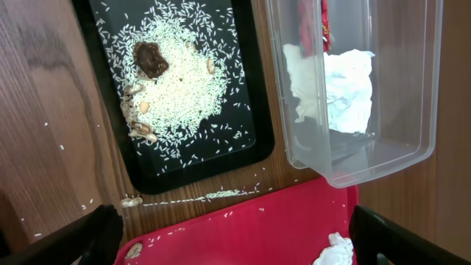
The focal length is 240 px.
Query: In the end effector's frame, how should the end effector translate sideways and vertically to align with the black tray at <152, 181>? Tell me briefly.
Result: Move the gripper 11.1 cm left and 12.6 cm down.
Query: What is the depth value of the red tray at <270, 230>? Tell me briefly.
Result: Looks like 39.4 cm.
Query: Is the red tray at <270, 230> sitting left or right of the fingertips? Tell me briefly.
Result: My answer: right.
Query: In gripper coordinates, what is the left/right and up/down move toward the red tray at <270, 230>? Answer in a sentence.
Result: It's 5.7 cm right and 24.6 cm down in the gripper's frame.
